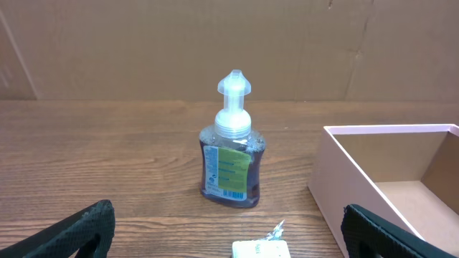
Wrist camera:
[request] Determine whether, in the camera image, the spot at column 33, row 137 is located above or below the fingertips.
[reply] above
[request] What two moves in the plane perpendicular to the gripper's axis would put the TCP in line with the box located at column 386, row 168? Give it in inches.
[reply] right: 9.1 in, down: 5.2 in
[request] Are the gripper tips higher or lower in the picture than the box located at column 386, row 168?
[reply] lower
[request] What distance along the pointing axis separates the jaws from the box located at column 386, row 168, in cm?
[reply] 21.3 cm
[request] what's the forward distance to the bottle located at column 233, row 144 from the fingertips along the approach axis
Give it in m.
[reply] 0.156 m
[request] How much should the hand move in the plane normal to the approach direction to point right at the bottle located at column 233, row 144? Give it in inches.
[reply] right: 0.2 in, down: 2.2 in
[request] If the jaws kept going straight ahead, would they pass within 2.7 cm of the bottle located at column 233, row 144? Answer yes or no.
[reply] no
